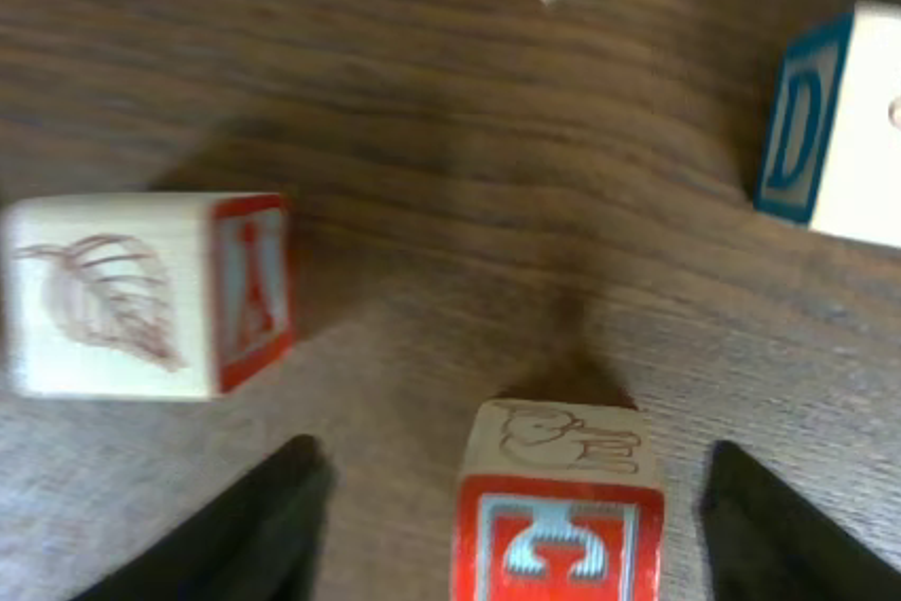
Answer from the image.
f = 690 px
**Question:** Lateral offset, tool tip to the beige cube at column 146, row 274?
(A) left 5 cm
(B) right 5 cm
**Answer:** (A)

**Question:** Which vertical way does the arm shift, in its camera's picture, to aim straight at the beige cube at column 146, row 274?
(A) up
(B) down
**Answer:** (A)

